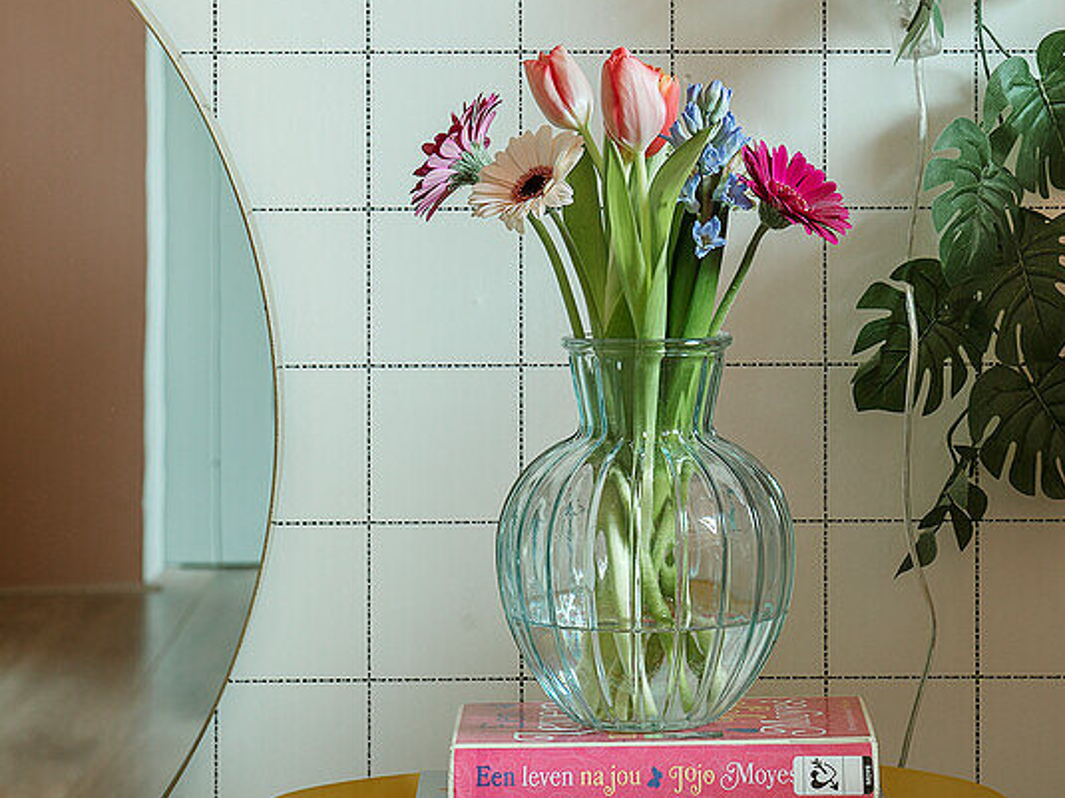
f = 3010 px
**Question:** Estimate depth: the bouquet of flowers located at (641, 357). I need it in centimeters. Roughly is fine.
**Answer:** 154

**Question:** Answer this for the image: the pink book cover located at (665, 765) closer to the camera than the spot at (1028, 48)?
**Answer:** yes

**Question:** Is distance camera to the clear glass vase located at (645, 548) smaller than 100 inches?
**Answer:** yes

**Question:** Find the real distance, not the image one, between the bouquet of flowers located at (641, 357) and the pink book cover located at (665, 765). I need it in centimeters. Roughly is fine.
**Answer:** 20

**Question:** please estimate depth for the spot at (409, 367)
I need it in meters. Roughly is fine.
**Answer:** 1.76

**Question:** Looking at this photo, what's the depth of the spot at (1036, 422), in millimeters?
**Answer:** 1740

